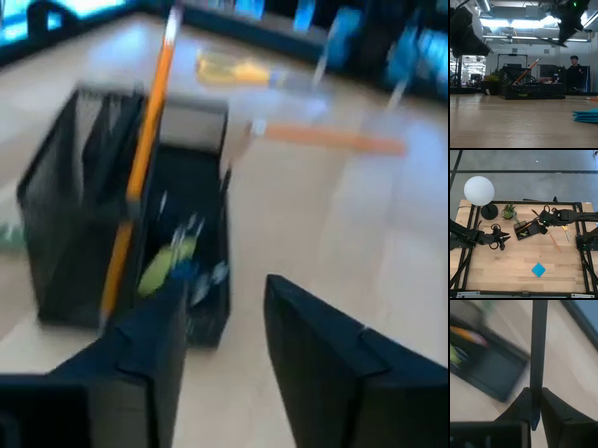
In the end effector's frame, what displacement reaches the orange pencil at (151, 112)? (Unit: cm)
left 2.6 cm, up 4.0 cm, forward 13.0 cm
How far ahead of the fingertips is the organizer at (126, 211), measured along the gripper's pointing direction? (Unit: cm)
7.2 cm
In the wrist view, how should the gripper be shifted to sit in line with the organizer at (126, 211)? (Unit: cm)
left 3.3 cm, up 0.2 cm
